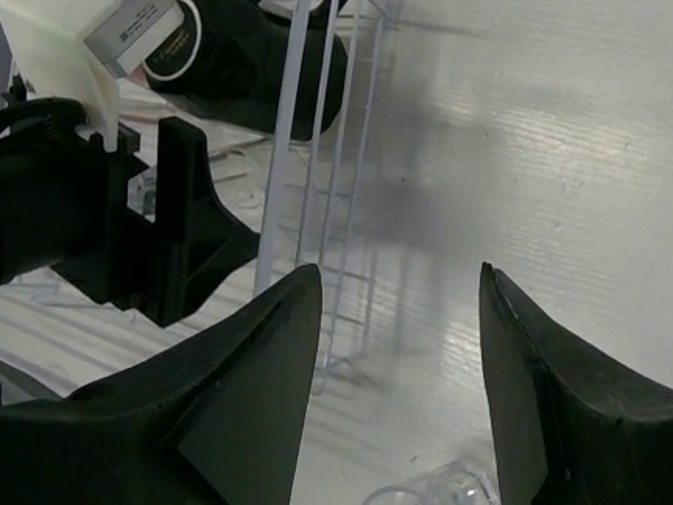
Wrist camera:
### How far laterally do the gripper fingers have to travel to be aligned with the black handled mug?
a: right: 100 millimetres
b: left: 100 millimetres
b: left: 100 millimetres

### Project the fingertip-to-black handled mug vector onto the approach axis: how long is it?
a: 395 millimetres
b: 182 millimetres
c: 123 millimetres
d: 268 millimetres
b: 182 millimetres

